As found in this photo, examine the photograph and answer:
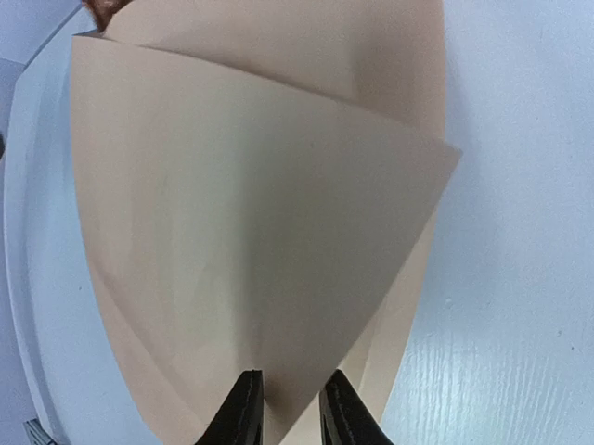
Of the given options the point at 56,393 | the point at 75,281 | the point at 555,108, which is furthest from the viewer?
the point at 56,393

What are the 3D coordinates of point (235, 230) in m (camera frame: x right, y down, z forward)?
(-0.024, 0.003, 0.140)

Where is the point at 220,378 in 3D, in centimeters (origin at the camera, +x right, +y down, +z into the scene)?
(-3.7, 8.2, 15.3)

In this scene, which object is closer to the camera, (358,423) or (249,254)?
(358,423)

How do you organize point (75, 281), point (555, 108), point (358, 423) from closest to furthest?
point (358, 423) < point (555, 108) < point (75, 281)

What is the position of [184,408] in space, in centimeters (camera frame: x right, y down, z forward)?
(-7.1, 12.4, 18.1)

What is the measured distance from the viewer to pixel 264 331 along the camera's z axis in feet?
0.438

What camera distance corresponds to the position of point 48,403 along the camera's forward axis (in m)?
0.372

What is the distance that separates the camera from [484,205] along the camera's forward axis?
13.1 cm

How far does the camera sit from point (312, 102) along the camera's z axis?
12.3 centimetres

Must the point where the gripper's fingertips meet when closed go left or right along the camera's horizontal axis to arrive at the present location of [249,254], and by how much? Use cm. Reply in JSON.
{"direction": "left", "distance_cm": 2.0}

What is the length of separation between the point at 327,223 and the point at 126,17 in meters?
0.175

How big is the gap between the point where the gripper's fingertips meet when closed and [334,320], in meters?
0.034

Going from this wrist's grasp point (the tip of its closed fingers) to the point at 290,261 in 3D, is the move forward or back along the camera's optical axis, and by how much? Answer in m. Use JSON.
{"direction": "forward", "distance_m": 0.035}

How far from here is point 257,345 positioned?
135 millimetres

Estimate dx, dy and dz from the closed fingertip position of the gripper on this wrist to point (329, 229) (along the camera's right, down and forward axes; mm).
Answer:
(13, -49, 27)

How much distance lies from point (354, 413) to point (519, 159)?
13.2cm

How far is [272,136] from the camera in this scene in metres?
0.130

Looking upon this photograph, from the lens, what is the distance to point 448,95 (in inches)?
5.36

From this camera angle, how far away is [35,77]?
36.9 centimetres

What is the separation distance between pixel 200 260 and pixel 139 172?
0.063 metres

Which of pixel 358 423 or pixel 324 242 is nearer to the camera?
pixel 358 423

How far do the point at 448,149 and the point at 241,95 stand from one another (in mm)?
100

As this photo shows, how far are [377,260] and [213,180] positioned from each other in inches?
3.16

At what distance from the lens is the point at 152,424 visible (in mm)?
222

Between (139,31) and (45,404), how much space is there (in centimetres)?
59.3

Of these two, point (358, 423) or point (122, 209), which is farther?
point (122, 209)
